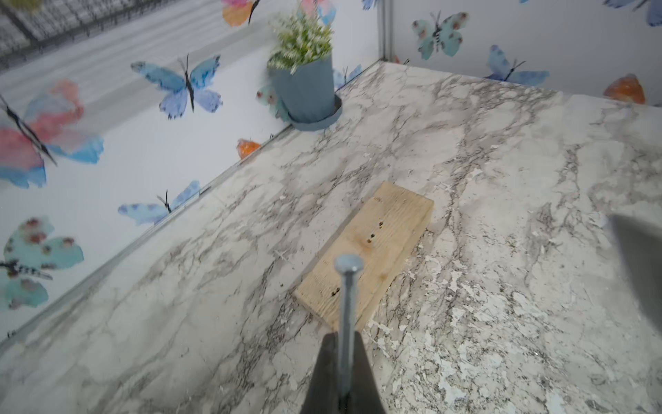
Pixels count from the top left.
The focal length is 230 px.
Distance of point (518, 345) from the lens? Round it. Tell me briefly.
I'd say 0.24 m.
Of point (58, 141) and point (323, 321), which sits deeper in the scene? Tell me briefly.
Point (58, 141) lies farther out.
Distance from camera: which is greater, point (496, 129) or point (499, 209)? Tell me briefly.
Probably point (496, 129).
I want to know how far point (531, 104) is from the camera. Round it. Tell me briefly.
The depth is 0.46 m.
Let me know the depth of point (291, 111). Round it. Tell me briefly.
Maybe 0.51 m.
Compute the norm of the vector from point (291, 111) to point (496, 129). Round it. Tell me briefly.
They're about 0.41 m apart.
